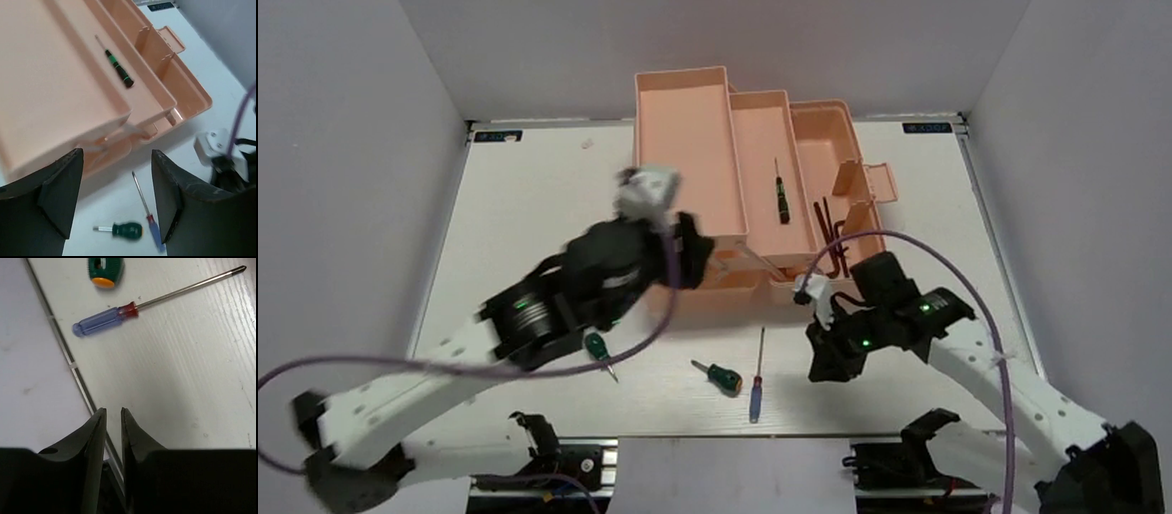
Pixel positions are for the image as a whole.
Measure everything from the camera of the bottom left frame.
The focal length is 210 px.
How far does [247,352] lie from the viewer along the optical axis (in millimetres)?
191

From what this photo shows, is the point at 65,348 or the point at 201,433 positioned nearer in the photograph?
the point at 201,433

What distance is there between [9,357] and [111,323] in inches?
6.32

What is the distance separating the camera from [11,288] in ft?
0.848

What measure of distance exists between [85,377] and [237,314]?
0.169 metres

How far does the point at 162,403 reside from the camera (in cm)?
22.6

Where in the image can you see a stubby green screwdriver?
(106, 269)

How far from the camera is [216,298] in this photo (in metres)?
0.191

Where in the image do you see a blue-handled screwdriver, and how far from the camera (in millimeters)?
[111, 317], 216 millimeters

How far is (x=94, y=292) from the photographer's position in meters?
0.227

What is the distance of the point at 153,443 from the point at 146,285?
174 mm

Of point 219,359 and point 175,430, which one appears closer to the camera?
point 219,359

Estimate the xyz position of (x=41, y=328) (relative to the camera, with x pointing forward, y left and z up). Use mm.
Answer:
(255, 107, 71)

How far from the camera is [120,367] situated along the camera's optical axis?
9.20 inches

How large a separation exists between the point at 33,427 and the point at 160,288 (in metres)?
0.241

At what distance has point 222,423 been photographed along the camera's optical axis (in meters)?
0.210

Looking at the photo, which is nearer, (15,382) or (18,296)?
(18,296)

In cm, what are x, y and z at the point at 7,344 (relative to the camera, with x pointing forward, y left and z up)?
(27.8, 16.3, 5.7)

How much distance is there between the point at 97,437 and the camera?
9.8 centimetres
